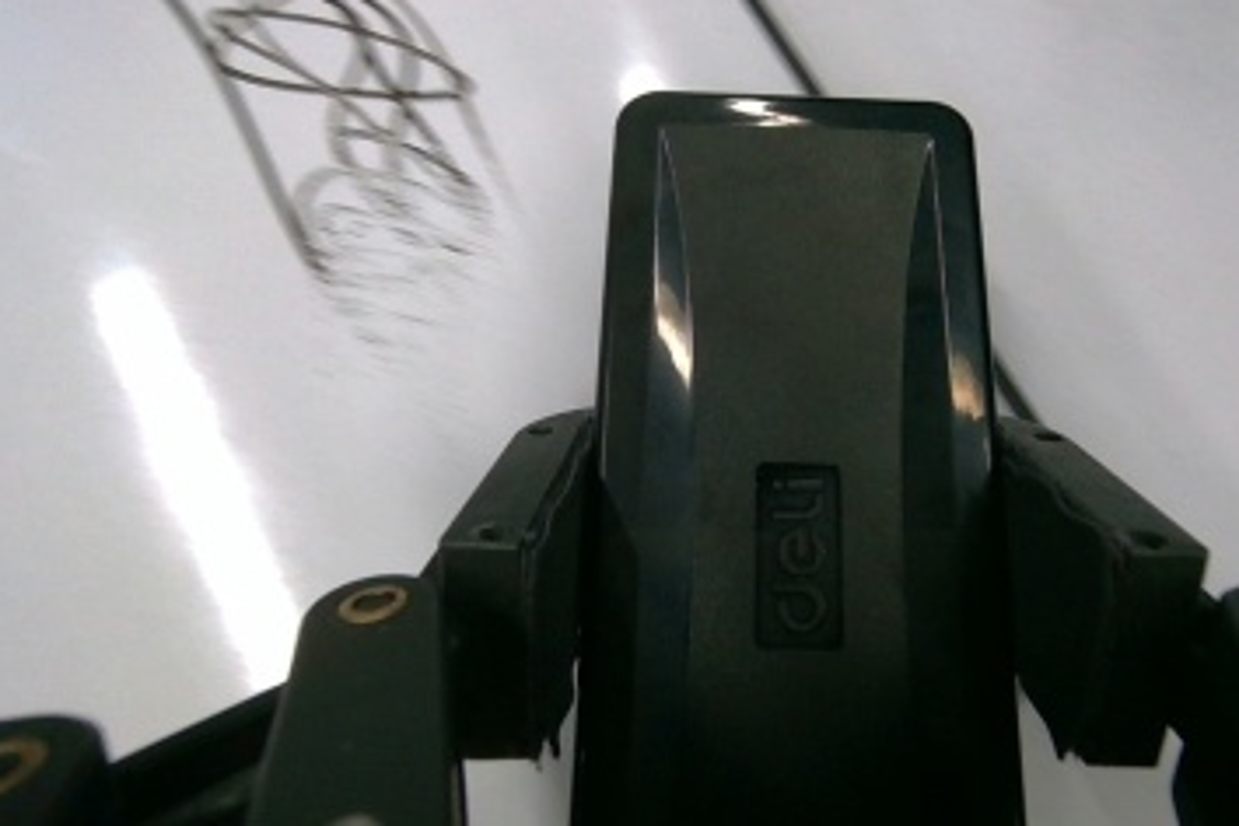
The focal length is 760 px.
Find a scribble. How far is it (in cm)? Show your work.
Location: (344, 85)
Endpoints: (264, 174), (460, 73)
Apparent size = √((460 - 264)² + (174 - 73)²) = 220 px
Actual size ≈ 3.7 cm
Distance = focal length × actual size / apparent size = 760 × 3.7 / 220 = 12.8 cm
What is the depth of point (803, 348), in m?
0.084
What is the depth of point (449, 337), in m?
0.120
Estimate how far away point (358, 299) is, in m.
0.121
